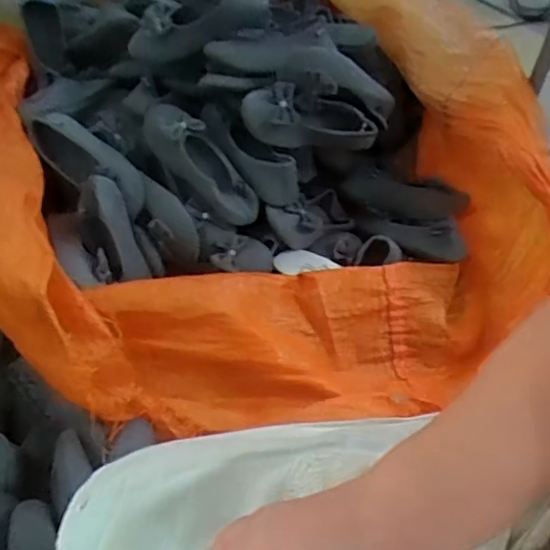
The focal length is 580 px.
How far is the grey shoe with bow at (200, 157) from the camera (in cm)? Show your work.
Endpoints: (152, 104), (246, 225)
True span ~ 25.5 cm
Span in the image = sqrt((246 - 152)**2 + (225 - 104)**2) = 153 px
Depth = focal length * true span / span in the image = 580 * 25.5 / 153 = 96.7 cm
